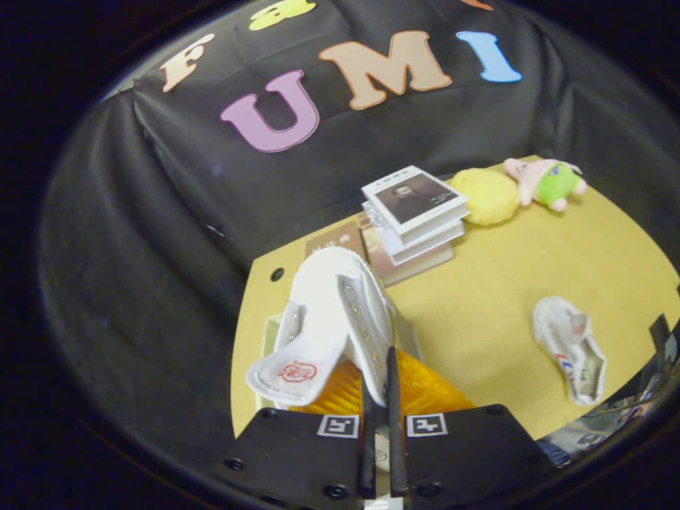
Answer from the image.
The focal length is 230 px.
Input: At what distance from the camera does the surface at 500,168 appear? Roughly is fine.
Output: Roughly 60 centimetres
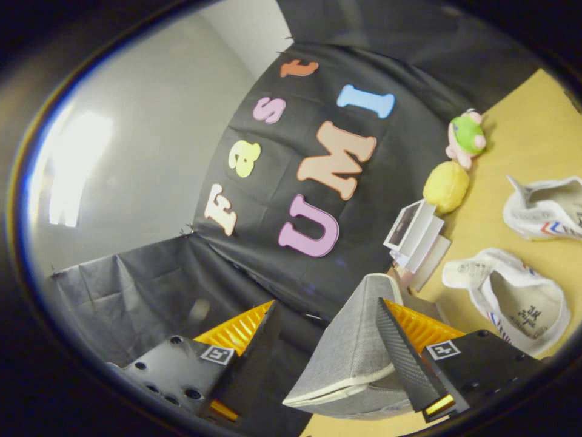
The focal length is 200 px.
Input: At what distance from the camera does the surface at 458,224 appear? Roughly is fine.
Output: Roughly 38 centimetres
